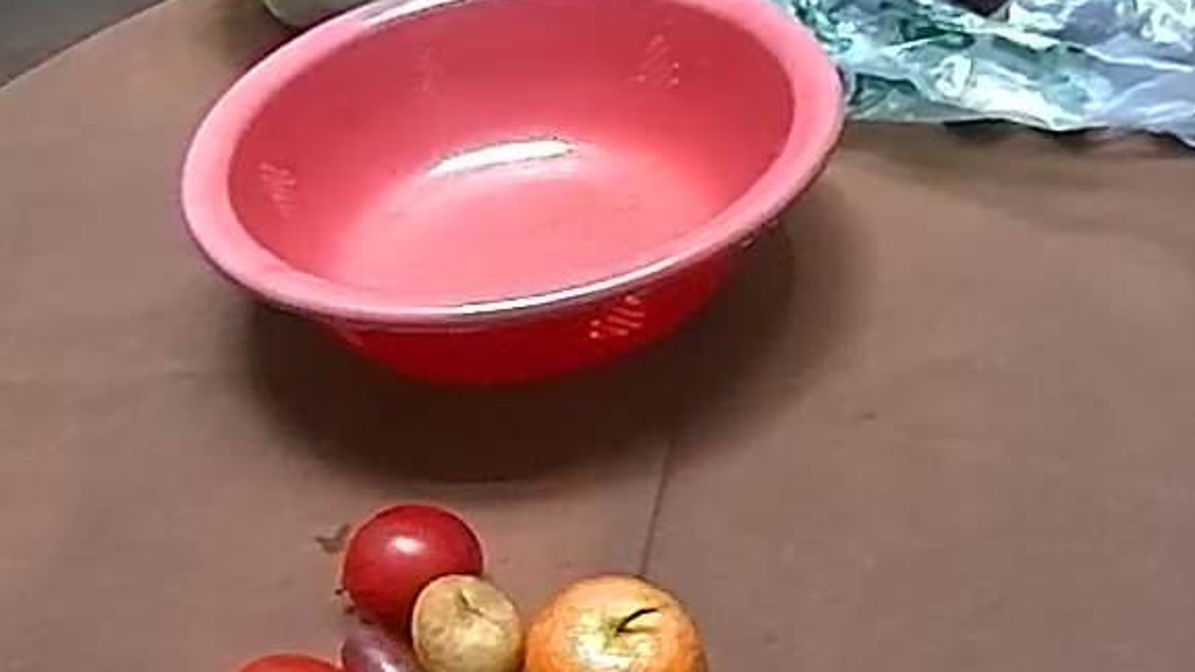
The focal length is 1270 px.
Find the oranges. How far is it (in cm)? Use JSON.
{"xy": [617, 664], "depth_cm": 25.2}
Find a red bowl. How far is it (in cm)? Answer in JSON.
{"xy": [523, 193], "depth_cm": 42.2}
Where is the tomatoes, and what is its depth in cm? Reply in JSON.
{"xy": [409, 561], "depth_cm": 27.7}
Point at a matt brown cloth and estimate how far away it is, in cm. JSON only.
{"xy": [1042, 608], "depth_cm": 29.2}
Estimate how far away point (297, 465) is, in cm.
33.7
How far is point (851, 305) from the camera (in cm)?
37.6
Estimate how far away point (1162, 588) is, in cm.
29.3
